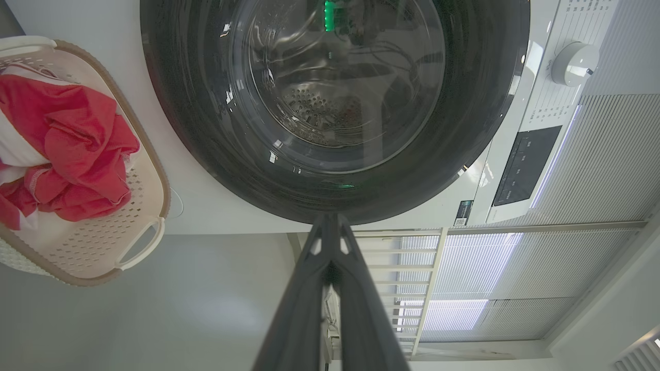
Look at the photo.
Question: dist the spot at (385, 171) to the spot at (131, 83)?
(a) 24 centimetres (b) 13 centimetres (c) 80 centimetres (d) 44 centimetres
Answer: d

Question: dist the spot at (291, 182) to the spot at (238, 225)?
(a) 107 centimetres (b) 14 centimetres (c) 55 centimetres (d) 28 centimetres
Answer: b

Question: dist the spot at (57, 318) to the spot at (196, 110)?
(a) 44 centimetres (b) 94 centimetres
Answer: a

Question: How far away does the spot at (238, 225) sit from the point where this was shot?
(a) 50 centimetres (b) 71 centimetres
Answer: a

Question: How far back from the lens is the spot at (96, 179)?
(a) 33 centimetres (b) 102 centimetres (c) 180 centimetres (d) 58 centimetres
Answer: a

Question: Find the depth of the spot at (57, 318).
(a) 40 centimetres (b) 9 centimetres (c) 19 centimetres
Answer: a

